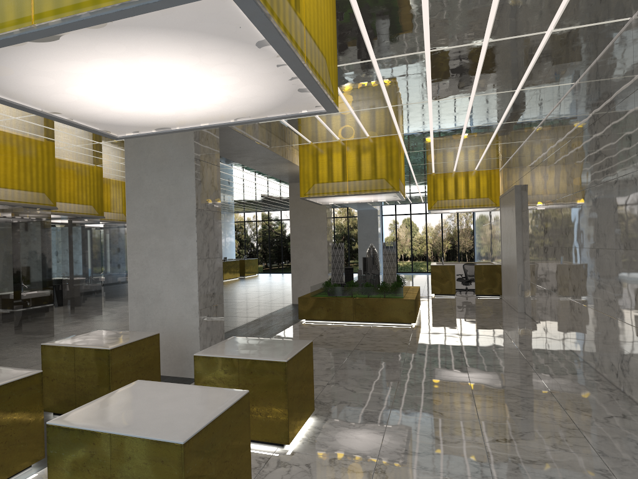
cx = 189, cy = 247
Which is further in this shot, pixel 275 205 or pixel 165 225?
pixel 275 205

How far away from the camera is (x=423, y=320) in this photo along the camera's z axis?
17.6 meters

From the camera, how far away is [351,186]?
16.9 meters

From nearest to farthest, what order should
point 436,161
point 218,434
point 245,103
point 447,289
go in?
point 218,434
point 245,103
point 436,161
point 447,289

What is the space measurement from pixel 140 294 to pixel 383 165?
9532 millimetres

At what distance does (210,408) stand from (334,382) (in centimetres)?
593

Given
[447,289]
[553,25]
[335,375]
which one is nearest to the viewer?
[553,25]

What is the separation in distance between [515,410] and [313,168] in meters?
10.6

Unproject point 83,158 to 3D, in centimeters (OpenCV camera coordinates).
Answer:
(-379, -320, 1905)

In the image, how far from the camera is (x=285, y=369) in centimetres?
665

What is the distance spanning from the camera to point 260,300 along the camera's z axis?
1006 inches

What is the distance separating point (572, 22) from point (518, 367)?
6.54 m

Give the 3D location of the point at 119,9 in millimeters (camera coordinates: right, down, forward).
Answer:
(-445, -1536, 3428)

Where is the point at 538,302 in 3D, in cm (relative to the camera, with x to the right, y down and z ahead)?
(1067, 167, 1627)

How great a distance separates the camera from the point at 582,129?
11.0m

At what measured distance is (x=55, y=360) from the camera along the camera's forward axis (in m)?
8.17

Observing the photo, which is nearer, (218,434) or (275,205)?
(218,434)

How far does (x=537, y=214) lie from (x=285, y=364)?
13494 mm

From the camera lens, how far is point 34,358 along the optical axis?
12.9m

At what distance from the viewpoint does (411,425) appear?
7.56 metres

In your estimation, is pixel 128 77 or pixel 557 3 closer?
pixel 128 77

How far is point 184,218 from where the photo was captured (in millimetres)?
10632

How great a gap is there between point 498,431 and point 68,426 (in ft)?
19.7
